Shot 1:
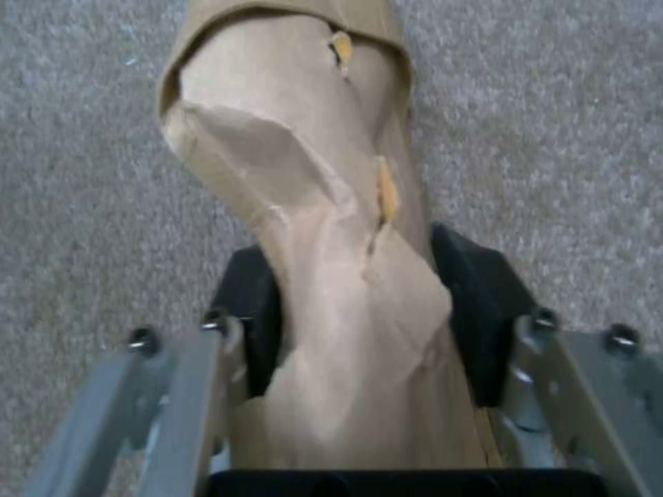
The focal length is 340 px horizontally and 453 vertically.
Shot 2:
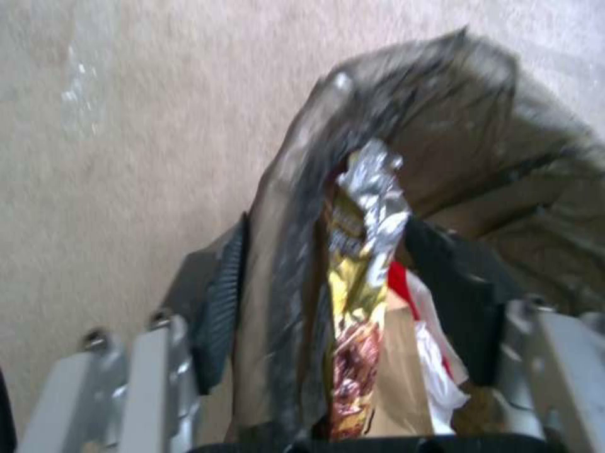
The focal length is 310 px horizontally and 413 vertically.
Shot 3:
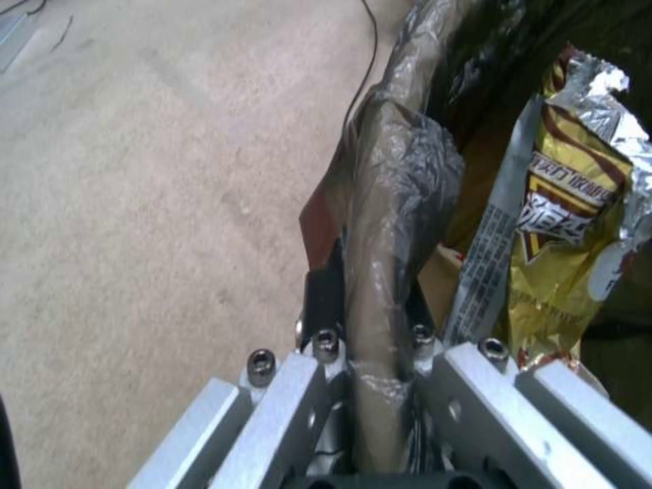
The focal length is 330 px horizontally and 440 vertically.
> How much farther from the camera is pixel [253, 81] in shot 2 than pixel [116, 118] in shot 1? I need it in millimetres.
285 mm.
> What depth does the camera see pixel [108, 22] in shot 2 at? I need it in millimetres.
378 mm.
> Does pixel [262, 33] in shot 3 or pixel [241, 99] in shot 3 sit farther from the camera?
Pixel [262, 33] in shot 3.
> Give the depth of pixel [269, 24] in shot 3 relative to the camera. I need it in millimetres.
1059 mm.
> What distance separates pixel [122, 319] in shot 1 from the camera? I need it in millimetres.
121 mm.
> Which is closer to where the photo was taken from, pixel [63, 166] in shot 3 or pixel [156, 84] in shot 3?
Pixel [63, 166] in shot 3.
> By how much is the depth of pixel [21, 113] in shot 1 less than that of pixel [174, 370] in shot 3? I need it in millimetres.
371 mm.
